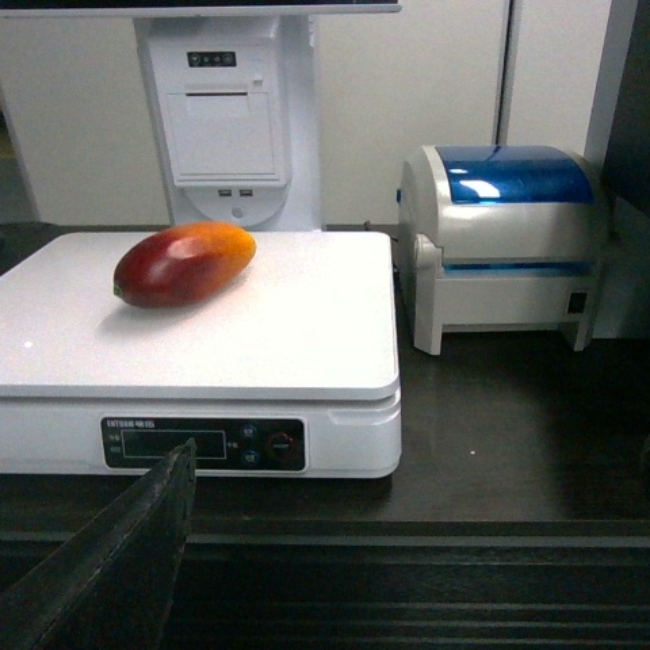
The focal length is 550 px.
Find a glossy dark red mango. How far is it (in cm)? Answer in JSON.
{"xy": [184, 263], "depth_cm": 40.4}
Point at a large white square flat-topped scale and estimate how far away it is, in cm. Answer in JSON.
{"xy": [308, 392], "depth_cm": 34.2}
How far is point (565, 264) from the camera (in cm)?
49.2
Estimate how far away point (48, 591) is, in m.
0.07
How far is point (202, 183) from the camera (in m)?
0.60
